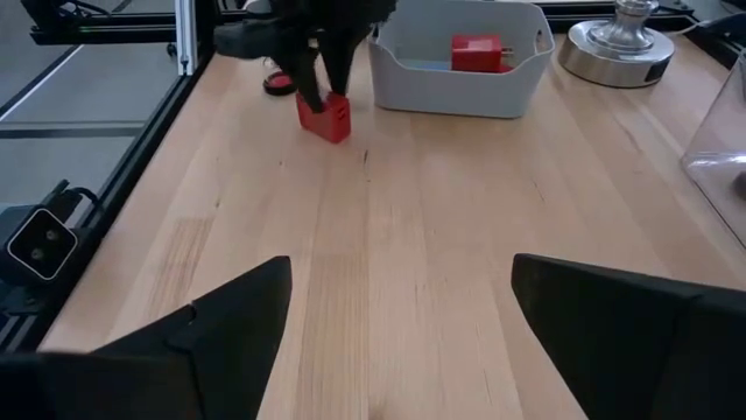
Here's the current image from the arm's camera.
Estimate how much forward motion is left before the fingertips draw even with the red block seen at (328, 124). ~31.1 centimetres
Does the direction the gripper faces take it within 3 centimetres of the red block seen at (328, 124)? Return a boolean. false
